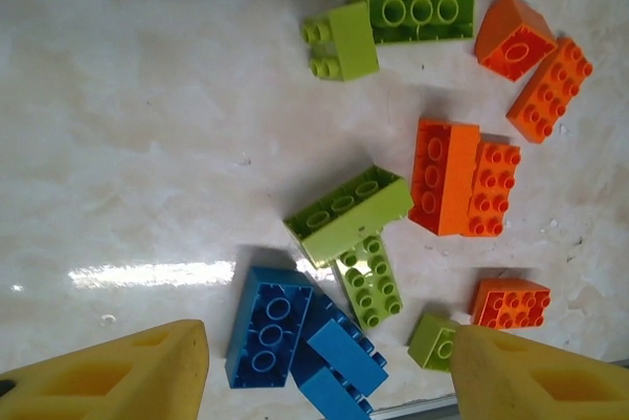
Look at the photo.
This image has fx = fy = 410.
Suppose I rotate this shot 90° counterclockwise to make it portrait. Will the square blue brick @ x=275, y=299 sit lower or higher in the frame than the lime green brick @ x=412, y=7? lower
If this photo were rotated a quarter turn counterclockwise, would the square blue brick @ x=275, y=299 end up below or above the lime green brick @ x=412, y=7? below
